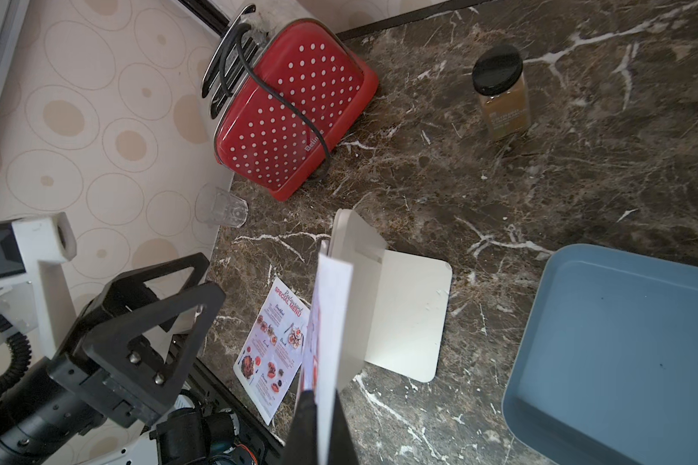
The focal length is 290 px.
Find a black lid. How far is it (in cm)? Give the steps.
Location: (498, 67)
Edge pixels: (485, 52), (507, 89)
Size in pixels = sqrt((507 - 485)**2 + (89 - 52)**2) = 43 px
Physical size ~ 4.4 cm
Distance = focal length * physical size / size in pixels = 290 * 4.4 / 43 = 29.7 cm
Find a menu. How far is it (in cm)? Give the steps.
Location: (267, 363)
Edge pixels: (251, 398), (298, 298)
Size in pixels = sqrt((298 - 251)**2 + (398 - 298)**2) = 110 px
Physical size ~ 20.7 cm
Distance = focal length * physical size / size in pixels = 290 * 20.7 / 110 = 54.6 cm
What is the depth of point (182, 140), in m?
0.692
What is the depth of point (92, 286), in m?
0.614
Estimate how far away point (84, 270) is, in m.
0.599
